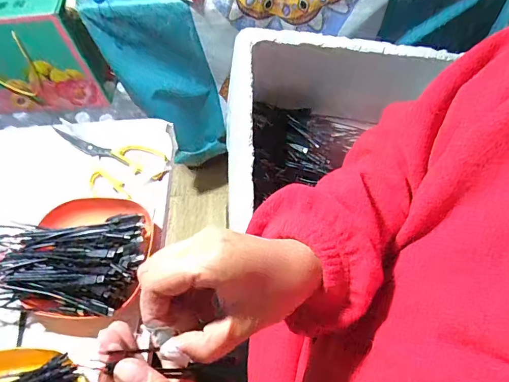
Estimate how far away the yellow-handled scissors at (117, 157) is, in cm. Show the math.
Edge pixels: (58, 135), (170, 160)
Physical span across the view ~ 14.8 cm
Span in the image = sqrt((170 - 58)**2 + (160 - 135)**2) = 115 px
Focal length ~ 390 px
Distance = focal length * physical span / span in the image = 390 * 14.8 / 115 = 50.2 cm
